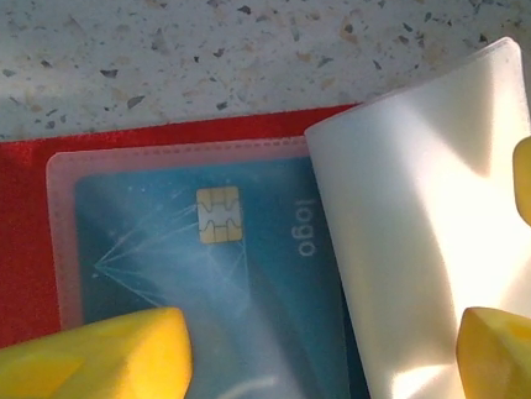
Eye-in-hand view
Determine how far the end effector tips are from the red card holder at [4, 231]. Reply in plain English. 63 mm, roughly.
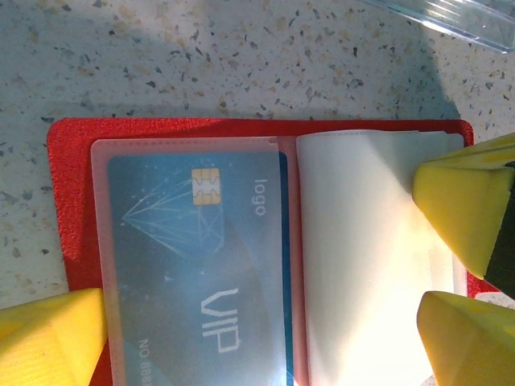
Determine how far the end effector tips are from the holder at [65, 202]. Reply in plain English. 65 mm, roughly.
